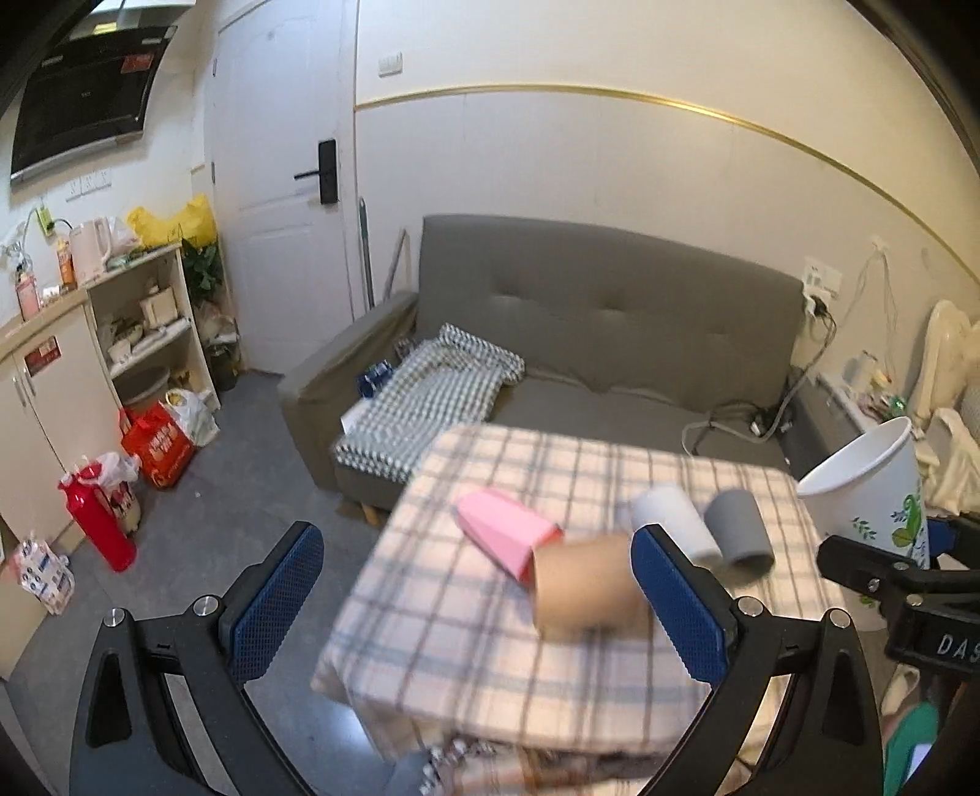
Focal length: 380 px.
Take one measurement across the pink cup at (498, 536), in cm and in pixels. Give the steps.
Actual span ~ 5.9 cm
Endpoints: (487, 556), (520, 503)
Span in pixels = sqrt((520 - 487)**2 + (556 - 503)**2) = 62 px
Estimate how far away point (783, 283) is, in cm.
71.7
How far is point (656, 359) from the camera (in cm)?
93.0
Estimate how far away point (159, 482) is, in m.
0.98
